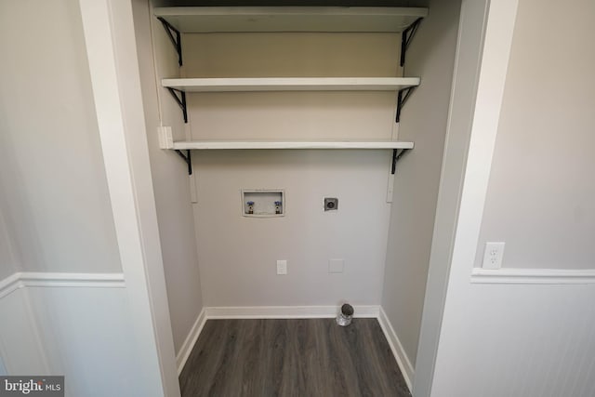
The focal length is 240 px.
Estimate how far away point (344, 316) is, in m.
1.880
